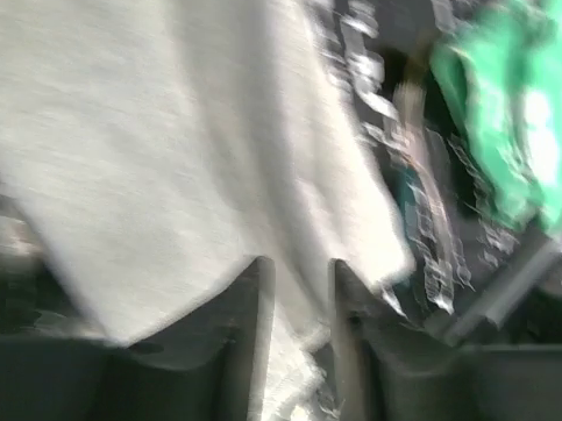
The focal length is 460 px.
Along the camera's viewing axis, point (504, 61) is 14 inches out.
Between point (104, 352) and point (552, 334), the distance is 19 inches.
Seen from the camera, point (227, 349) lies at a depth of 4 inches.
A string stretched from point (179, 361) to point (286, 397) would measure 8 inches.
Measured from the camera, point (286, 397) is 10 inches away.
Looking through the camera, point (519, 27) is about 15 inches away.
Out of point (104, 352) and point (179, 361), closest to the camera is point (104, 352).
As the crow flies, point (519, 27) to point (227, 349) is 16 inches.
